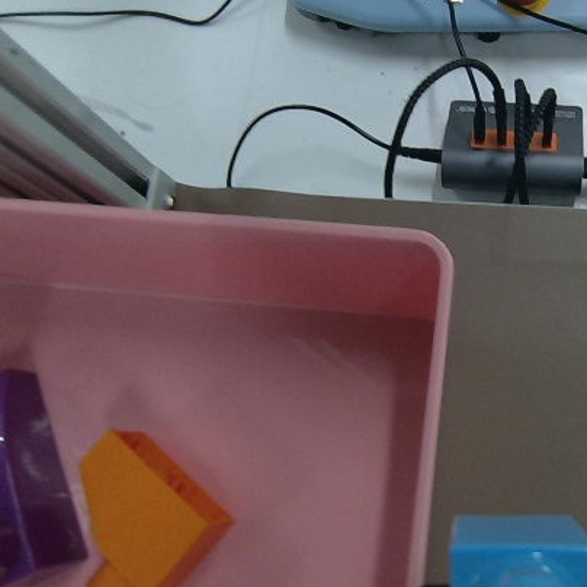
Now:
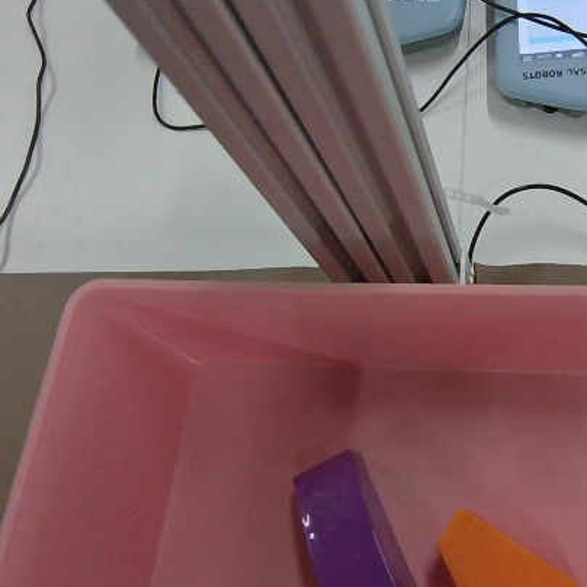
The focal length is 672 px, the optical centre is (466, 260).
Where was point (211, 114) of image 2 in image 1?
out of view
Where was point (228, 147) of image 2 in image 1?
out of view
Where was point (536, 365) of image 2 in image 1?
[222, 293]
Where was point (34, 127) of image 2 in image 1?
out of view
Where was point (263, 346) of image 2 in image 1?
out of view
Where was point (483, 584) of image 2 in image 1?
[112, 509]
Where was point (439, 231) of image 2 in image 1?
[60, 148]
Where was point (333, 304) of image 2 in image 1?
out of view
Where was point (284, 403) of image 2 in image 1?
out of view
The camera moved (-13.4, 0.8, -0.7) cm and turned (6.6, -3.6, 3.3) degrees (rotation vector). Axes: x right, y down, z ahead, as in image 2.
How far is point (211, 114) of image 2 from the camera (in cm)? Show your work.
In image 1: out of view, so can't triangulate
Depth by eye ≈ 20.4 cm
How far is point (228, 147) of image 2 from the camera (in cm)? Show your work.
In image 1: out of view, so can't triangulate
Depth by eye ≈ 22.3 cm
